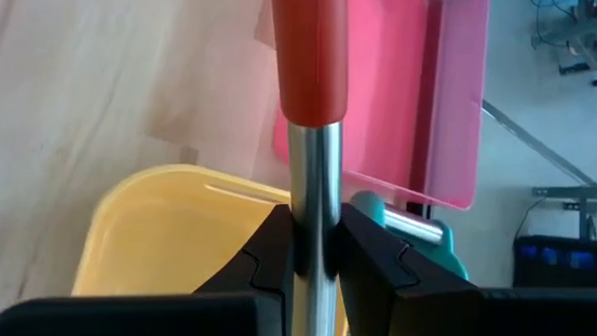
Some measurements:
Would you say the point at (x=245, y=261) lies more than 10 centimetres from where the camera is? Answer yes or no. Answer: no
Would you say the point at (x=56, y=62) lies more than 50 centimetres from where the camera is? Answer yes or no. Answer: no
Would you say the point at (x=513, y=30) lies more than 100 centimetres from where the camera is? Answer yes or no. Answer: yes
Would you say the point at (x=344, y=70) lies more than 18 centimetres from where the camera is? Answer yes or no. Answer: no
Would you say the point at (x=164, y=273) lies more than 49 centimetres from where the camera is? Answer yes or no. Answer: no
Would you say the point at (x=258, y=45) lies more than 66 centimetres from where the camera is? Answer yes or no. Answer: no
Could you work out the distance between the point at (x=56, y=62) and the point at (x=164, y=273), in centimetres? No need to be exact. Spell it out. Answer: fourteen centimetres
